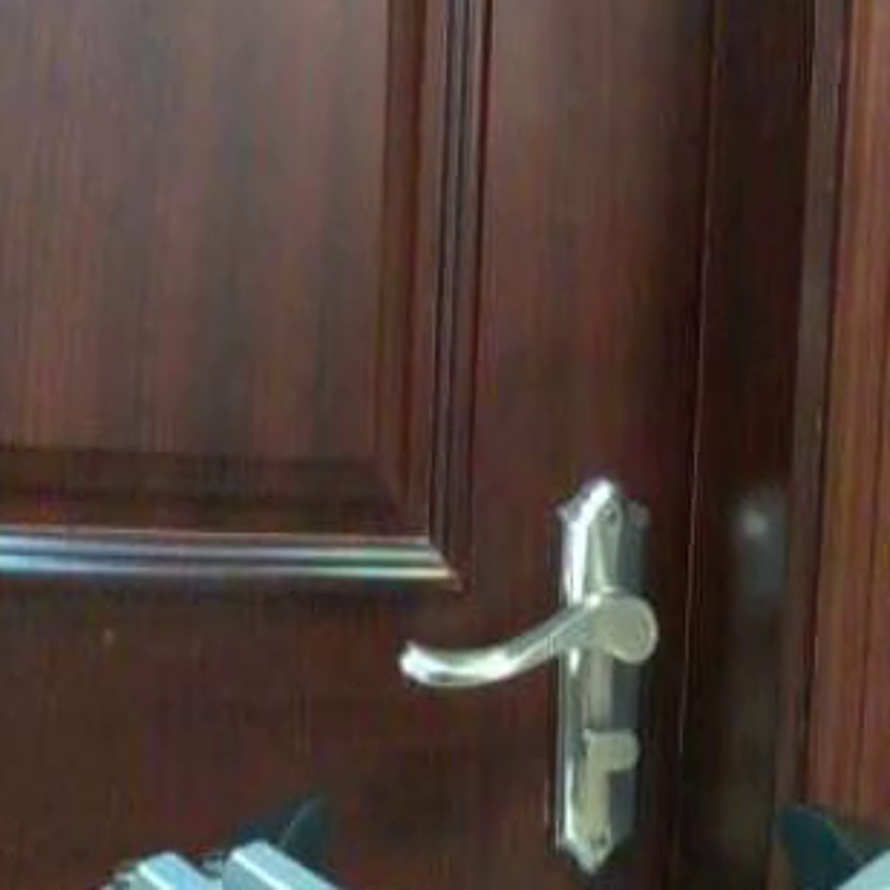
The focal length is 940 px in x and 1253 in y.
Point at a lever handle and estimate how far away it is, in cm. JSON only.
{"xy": [617, 626], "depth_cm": 40.8}
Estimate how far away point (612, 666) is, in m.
0.434
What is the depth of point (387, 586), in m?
0.428
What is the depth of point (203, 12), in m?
0.399
